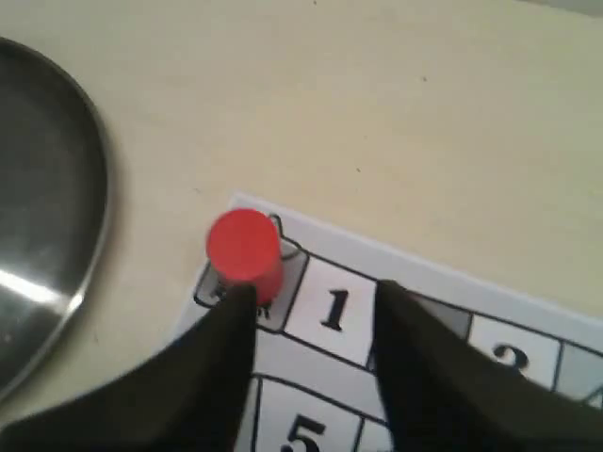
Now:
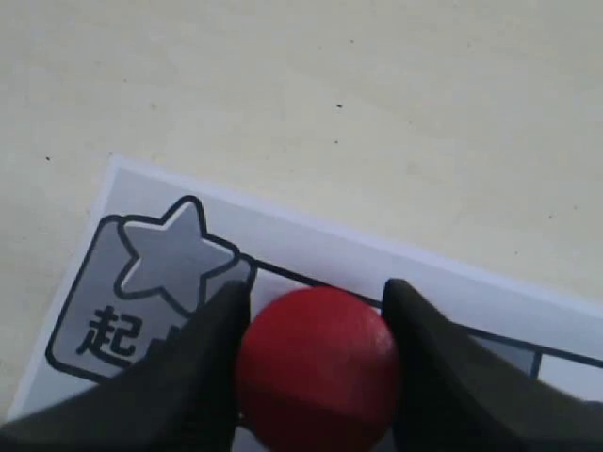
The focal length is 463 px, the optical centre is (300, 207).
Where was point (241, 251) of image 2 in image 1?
[302, 247]
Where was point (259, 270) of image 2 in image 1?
[311, 258]
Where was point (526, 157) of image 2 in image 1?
[467, 203]
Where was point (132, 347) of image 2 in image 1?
hidden
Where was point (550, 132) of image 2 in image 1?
[481, 190]
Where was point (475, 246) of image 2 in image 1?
[437, 250]
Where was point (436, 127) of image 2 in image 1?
[415, 185]
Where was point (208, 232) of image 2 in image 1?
[284, 235]
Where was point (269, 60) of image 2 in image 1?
[322, 145]
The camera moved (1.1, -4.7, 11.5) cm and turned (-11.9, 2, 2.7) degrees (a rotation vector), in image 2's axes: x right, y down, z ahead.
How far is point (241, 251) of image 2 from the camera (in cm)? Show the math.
In image 1: (302, 247)
Lens distortion: small
Without the rotation = (302, 247) rotated by (11.9, -2, -2.7) degrees = (285, 151)
Disparity in y = 151 − 251 = -100 px
Pixels from centre = 151 − 207 = -56 px
Depth = (focal length × move down − pixels from centre × move ahead) ÷ disparity = (463 × (-4.7) − (-56) × 11.5) ÷ (-100) = (-2176.1 − (-644)) ÷ (-100) = -1532.1 ÷ (-100) = 15.3 cm
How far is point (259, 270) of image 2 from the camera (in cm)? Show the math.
In image 1: (311, 258)
Lens distortion: small
Without the rotation = (311, 258) rotated by (11.9, -2, -2.7) degrees = (295, 161)
Disparity in y = 161 − 270 = -109 px
Pixels from centre = 161 − 207 = -46 px
Depth = (focal length × move down − pixels from centre × move ahead) ÷ disparity = (463 × (-4.7) − (-46) × 11.5) ÷ (-109) = (-2176.1 − (-529)) ÷ (-109) = -1647.1 ÷ (-109) = 15.1 cm
